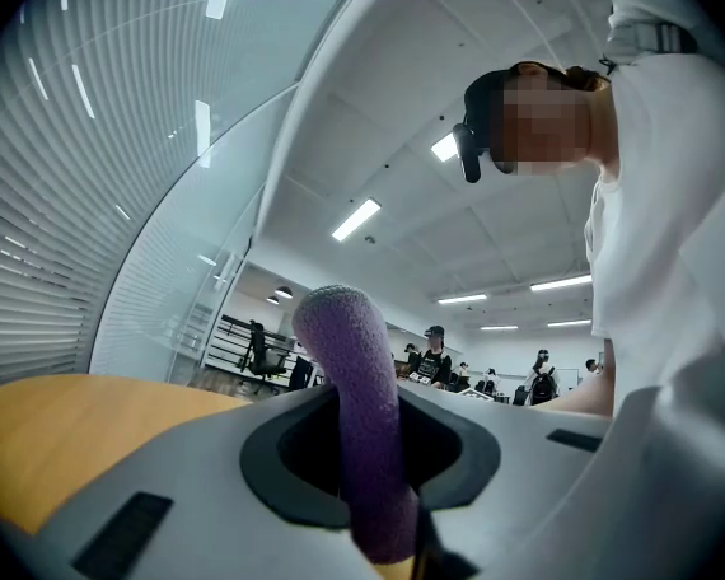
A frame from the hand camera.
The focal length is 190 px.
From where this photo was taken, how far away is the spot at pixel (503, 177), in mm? 2211
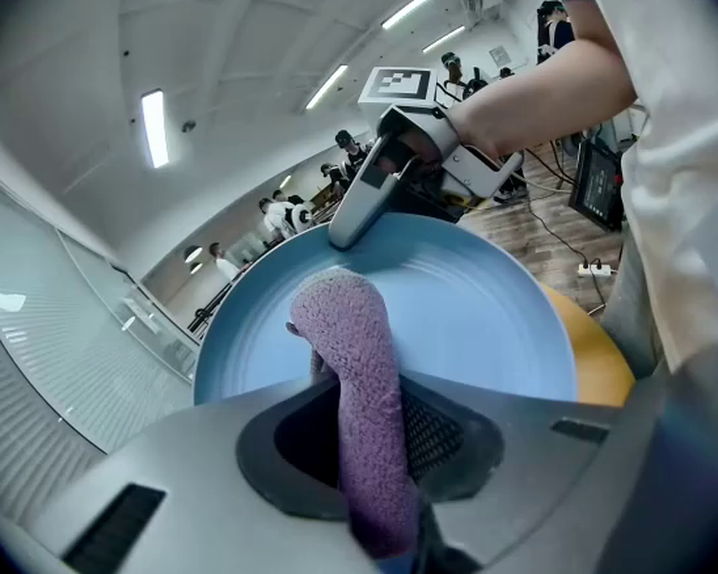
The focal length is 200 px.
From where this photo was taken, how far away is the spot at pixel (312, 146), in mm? 4452
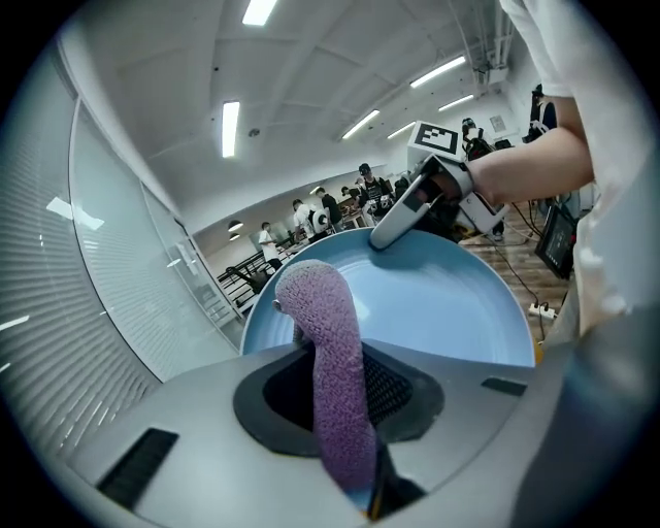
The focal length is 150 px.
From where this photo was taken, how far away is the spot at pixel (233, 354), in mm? 1223
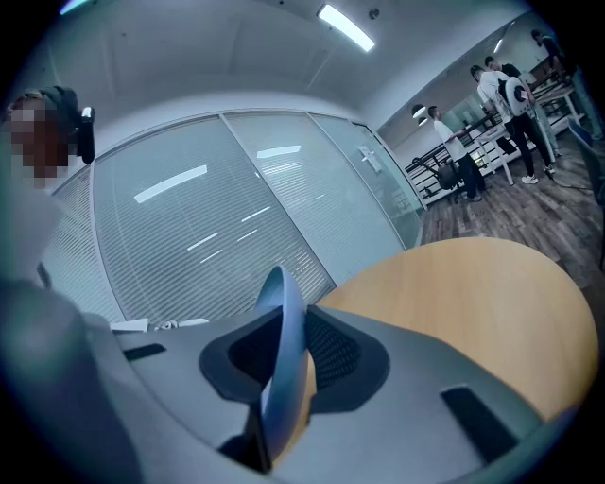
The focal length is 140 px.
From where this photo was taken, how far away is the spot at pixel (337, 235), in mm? 1067
